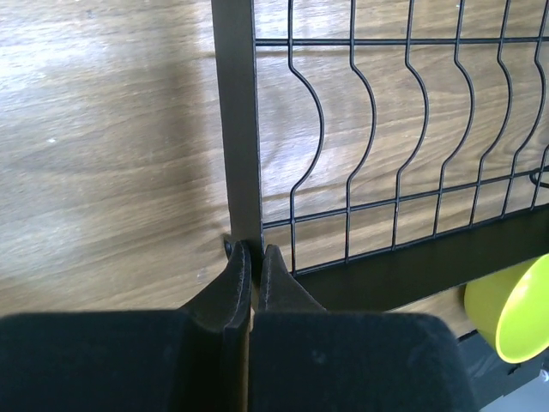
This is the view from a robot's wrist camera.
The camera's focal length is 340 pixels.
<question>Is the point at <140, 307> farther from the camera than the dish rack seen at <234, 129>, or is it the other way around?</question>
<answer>The point at <140, 307>.</answer>
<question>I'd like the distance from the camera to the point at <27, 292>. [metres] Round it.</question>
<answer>Close to 0.17 m.</answer>
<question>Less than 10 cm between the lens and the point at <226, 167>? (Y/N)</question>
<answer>N</answer>
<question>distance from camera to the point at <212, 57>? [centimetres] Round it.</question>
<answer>Looks like 17 cm.</answer>
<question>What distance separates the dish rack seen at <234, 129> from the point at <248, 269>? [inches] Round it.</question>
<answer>~3 in</answer>
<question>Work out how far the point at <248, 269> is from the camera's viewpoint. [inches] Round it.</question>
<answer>Close to 4 in.</answer>
